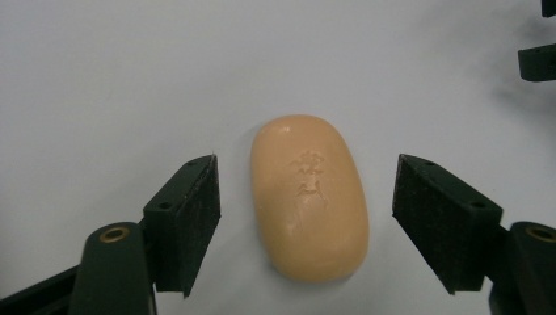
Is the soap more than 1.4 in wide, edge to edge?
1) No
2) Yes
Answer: 2
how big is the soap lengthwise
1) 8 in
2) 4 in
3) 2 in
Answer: 2
